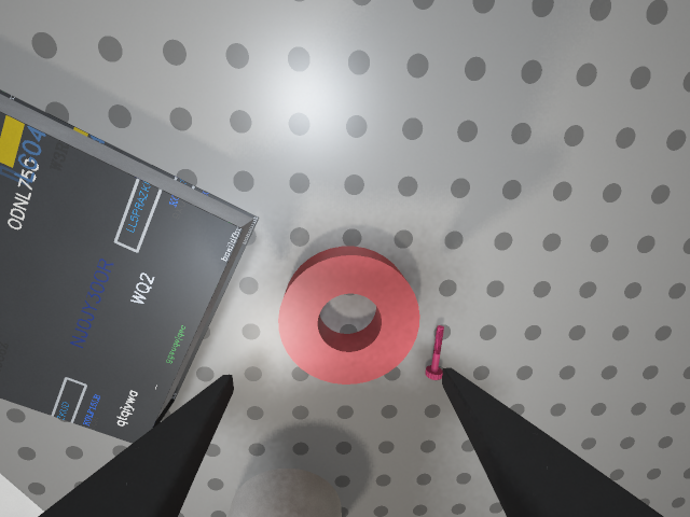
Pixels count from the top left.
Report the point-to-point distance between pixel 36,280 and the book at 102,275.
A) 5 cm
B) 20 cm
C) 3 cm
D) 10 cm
C)
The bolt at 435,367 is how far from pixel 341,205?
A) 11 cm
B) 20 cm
A)
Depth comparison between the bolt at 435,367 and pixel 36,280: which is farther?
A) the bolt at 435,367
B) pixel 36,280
A)
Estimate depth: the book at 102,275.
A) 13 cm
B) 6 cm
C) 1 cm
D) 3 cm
A)
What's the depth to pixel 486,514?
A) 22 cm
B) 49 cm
A)
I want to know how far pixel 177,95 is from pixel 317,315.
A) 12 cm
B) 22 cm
A)
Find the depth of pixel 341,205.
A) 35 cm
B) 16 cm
B)
